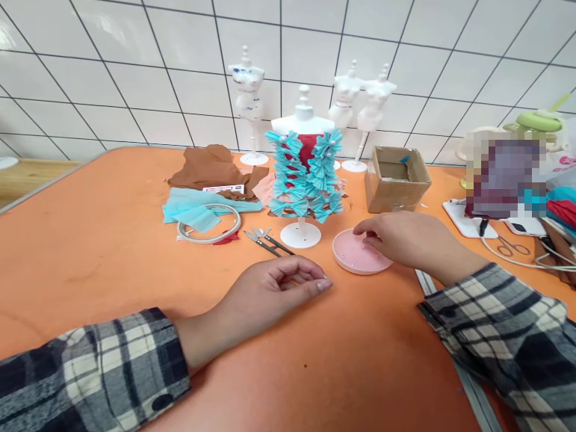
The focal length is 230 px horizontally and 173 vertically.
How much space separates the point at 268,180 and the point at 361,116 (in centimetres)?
28.7

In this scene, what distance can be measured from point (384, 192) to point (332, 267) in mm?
171

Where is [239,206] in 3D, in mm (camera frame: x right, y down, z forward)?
(-77, -22, 404)

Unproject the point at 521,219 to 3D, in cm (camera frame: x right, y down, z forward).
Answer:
(43.4, 1.2, 36.6)

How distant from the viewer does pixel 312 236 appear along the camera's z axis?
1.210 ft

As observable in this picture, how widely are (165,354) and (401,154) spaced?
0.484m

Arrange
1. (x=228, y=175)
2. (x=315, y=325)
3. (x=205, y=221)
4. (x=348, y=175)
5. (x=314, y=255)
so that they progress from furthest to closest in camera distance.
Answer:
(x=348, y=175) > (x=228, y=175) > (x=205, y=221) > (x=314, y=255) > (x=315, y=325)

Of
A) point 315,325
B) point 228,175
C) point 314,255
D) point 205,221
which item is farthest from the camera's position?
point 228,175

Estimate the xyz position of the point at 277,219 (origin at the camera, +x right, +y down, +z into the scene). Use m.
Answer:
(-0.016, 0.008, 0.403)

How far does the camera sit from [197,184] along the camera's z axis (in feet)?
1.459

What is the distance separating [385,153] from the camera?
1.412ft

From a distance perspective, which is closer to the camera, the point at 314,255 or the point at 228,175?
the point at 314,255

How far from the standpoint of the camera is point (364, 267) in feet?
1.058

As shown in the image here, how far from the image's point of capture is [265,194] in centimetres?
25.8

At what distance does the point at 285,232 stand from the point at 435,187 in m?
0.367

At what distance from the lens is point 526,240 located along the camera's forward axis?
1.154ft

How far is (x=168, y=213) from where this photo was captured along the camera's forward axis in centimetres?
39.9

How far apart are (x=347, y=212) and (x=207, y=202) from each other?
23.7 cm

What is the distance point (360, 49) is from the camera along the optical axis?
0.354 m

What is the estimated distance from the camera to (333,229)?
382mm

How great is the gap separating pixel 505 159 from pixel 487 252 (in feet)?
0.667

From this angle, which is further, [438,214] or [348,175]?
[348,175]

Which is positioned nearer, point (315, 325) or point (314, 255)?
point (315, 325)
